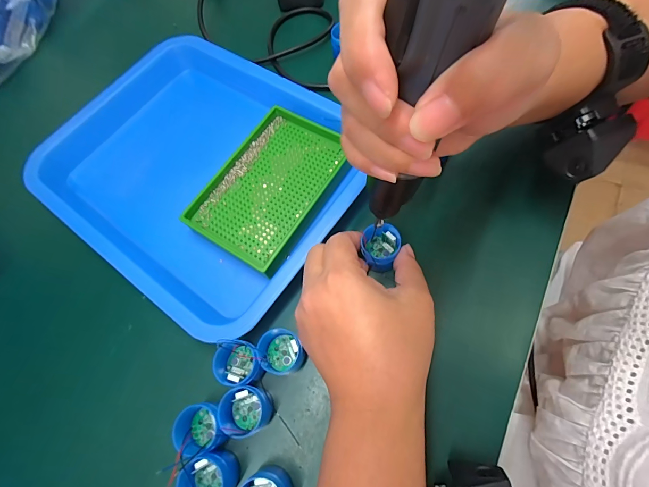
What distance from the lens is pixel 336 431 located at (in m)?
0.182

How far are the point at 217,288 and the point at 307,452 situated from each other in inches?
5.46

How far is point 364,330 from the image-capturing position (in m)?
0.183

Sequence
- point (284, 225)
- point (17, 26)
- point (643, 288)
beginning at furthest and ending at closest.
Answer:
point (17, 26), point (284, 225), point (643, 288)

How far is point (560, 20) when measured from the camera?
0.192m

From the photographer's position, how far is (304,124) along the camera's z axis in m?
0.305

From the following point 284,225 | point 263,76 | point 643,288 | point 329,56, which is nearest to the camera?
point 643,288

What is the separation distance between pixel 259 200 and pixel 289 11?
10.55 inches

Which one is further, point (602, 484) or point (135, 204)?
point (135, 204)

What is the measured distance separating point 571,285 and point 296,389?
0.288 m

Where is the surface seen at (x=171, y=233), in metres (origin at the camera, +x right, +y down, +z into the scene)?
(-0.149, -0.010, 0.323)

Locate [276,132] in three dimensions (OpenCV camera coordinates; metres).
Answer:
(-0.044, -0.103, 0.309)

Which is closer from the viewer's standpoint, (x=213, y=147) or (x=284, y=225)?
(x=284, y=225)

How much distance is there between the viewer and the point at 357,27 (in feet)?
0.372

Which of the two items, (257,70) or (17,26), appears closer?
(257,70)

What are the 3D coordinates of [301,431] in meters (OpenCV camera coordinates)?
(-0.016, 0.129, 0.228)

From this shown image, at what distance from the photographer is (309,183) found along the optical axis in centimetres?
28.7

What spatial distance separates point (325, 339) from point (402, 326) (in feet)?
0.149

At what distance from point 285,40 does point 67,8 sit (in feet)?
1.042

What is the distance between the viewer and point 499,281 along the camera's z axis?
25.8cm

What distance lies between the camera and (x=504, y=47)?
0.115 m

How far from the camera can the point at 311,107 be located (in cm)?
30.8

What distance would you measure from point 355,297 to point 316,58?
296mm
